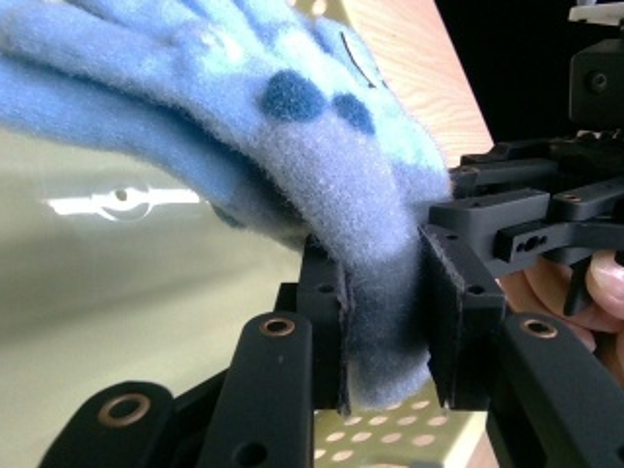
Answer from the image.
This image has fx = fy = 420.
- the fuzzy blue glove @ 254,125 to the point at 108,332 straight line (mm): 121
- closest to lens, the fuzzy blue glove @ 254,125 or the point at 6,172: fuzzy blue glove @ 254,125
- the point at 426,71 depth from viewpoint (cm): 52.9
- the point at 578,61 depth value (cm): 16.8
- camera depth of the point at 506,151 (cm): 17.9
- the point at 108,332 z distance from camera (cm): 16.9
